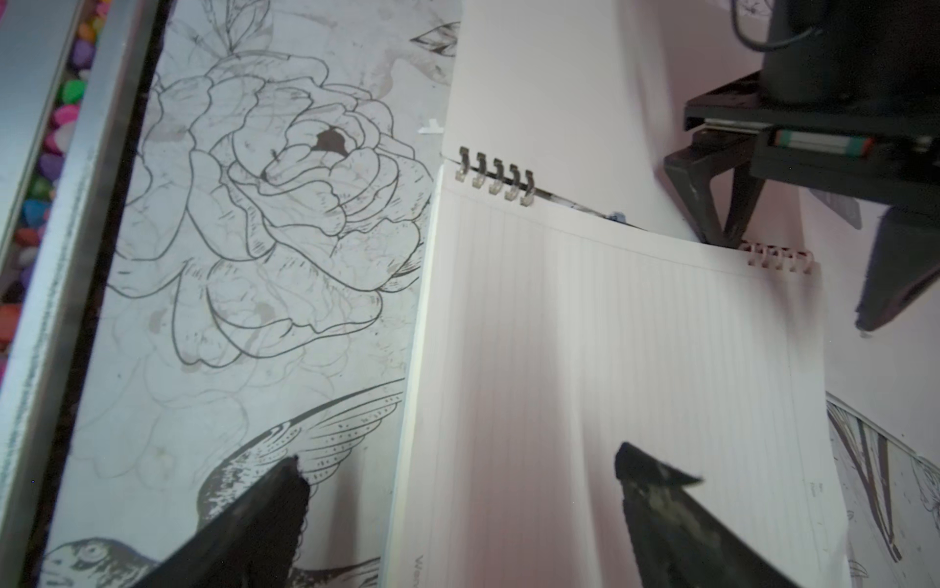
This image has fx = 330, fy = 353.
How far is the lined page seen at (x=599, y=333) laterally from where the fingertips are, in m? -> The lateral move that lines the hand up with the lined page is 0.074 meters right.
At what distance from the camera does the lined page appear, in m? -> Relative to the camera, the lined page sits at a depth of 0.181 meters.
